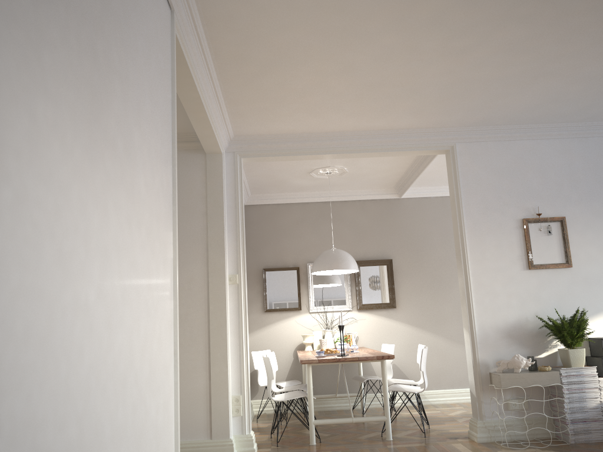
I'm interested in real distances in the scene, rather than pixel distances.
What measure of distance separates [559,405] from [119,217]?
4.10 m

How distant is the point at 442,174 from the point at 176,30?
171 inches

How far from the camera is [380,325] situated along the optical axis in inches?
264

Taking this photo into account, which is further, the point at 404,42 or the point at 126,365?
the point at 404,42

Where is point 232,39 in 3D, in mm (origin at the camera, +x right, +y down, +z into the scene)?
(-421, -1187, 3175)

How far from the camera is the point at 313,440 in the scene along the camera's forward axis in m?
4.67

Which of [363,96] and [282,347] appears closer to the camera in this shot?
[363,96]

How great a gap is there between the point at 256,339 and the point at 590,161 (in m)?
4.23

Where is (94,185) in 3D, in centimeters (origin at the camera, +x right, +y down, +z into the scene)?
(-58, -14, 147)

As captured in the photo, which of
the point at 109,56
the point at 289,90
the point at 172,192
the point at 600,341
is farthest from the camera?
the point at 600,341

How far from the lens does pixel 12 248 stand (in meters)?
1.01

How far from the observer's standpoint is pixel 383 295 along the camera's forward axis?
6.77 meters

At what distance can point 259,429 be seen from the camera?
5.50m

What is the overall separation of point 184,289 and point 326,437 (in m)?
1.96

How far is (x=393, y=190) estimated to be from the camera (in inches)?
273

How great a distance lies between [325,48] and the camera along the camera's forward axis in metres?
3.34

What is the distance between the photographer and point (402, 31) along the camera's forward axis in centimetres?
319

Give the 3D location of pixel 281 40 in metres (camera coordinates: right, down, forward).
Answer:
(-0.13, -1.19, 3.22)

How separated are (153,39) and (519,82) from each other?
288 cm

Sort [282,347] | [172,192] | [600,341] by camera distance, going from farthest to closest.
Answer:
1. [282,347]
2. [600,341]
3. [172,192]

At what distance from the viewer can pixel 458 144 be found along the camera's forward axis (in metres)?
4.91

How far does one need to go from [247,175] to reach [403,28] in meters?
3.14

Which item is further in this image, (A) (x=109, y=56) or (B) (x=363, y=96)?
(B) (x=363, y=96)
